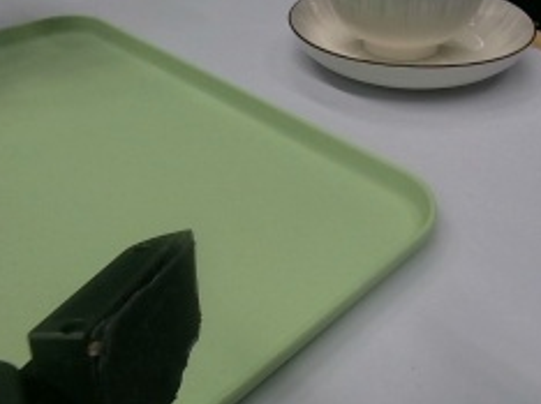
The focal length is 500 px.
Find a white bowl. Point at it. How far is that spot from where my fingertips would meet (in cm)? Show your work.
Where the fingertips would meet: at (381, 266), depth ≈ 11.2 cm
White bowl: at (405, 1), depth ≈ 31.3 cm
Ahead = object depth - fingertip depth = 31.3 - 11.2 = 20.1 cm
Right of the fingertips ≈ 3.1 cm
Down from the fingertips ≈ -15.4 cm
Total distance = √(ahead² + right² + down²) = √(20.1² + 3.1² + (-15.4)²) = 25.5 cm
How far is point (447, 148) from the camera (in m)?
0.300
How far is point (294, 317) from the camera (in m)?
0.203
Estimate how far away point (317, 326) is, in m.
0.191
